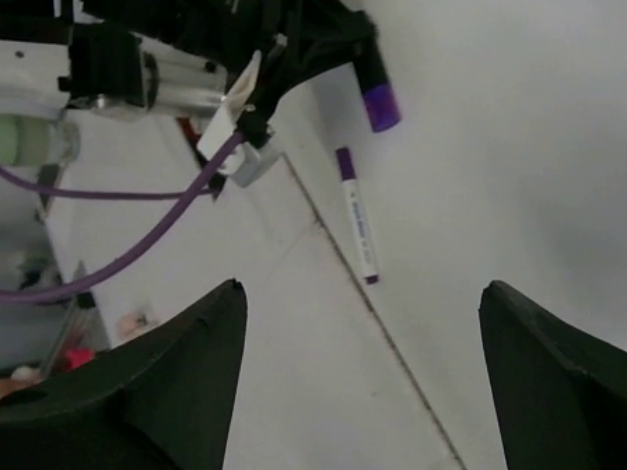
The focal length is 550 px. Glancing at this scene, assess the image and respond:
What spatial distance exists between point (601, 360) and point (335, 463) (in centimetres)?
47.9

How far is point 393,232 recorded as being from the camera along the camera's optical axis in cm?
45.3

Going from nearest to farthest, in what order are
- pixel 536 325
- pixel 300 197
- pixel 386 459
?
pixel 536 325
pixel 386 459
pixel 300 197

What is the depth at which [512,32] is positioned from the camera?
14.10 inches

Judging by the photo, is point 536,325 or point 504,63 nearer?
point 536,325

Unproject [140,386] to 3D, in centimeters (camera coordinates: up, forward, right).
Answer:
(-2.2, 8.4, -2.5)

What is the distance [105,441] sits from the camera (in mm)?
73

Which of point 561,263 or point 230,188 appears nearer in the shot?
point 561,263

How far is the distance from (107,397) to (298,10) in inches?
13.82

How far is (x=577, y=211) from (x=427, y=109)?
14.2cm

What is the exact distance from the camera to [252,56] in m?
0.378

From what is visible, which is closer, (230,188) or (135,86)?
(135,86)

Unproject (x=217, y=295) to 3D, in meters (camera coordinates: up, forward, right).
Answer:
(-0.014, 0.135, -0.022)

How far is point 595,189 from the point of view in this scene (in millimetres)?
325

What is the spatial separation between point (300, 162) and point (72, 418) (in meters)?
0.481

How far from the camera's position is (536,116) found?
0.350m

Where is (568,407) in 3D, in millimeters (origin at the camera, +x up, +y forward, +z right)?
(-27, 83, 40)

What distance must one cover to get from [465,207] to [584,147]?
0.320ft

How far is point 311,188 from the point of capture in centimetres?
52.8

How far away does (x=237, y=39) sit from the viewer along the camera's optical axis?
14.63 inches

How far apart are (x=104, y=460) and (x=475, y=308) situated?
357 mm

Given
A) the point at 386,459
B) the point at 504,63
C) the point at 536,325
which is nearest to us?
the point at 536,325

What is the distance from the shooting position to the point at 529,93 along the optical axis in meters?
0.353
